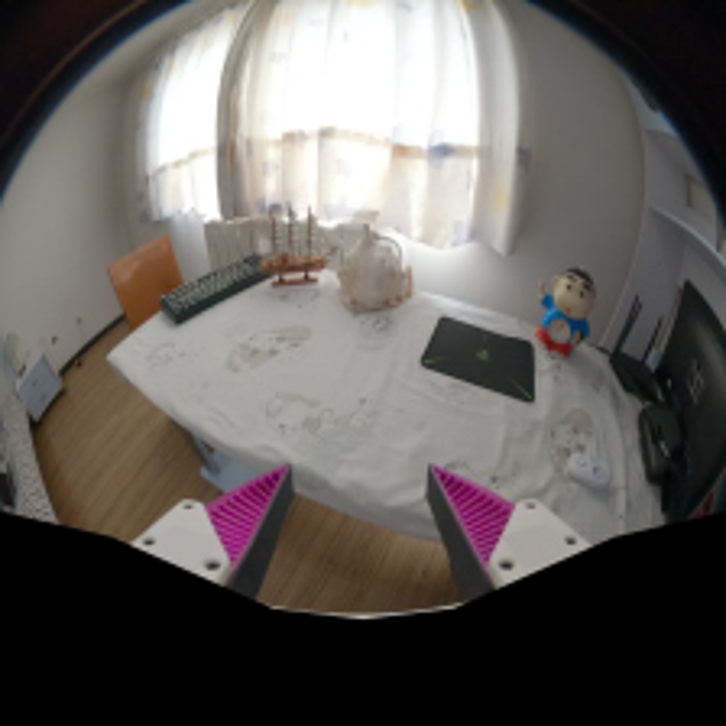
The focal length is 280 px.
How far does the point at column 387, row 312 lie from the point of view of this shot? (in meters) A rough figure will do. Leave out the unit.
0.69
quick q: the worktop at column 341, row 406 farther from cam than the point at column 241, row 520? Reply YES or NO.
YES
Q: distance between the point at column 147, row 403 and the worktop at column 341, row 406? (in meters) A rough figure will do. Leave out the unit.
1.56
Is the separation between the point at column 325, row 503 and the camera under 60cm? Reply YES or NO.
YES
